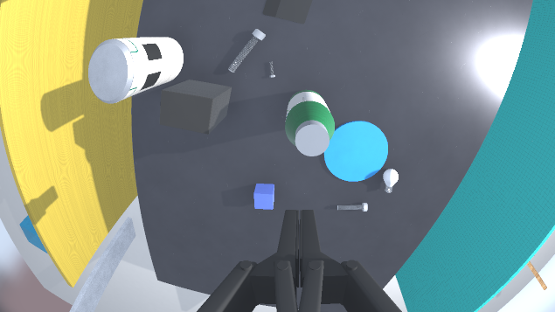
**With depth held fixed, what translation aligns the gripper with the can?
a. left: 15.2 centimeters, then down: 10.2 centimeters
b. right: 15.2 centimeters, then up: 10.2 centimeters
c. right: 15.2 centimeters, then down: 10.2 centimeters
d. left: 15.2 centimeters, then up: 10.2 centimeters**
d.

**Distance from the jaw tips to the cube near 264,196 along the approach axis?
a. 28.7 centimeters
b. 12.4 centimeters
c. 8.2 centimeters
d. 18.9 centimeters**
d.

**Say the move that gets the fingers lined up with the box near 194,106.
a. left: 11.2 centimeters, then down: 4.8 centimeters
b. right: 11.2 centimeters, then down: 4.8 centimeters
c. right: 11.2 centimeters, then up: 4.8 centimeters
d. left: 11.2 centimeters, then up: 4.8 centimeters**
d.

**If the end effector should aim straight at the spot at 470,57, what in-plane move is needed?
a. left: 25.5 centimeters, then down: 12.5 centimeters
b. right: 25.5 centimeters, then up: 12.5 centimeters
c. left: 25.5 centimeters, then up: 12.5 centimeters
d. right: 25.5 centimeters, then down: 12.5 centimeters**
b.

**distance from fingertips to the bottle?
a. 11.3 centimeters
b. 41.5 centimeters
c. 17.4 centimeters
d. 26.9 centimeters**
a.

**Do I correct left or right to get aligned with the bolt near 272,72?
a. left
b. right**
a.

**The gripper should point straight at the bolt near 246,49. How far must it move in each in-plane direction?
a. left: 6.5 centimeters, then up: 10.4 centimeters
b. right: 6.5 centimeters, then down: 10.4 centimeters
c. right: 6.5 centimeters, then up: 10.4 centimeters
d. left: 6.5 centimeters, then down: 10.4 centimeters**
a.

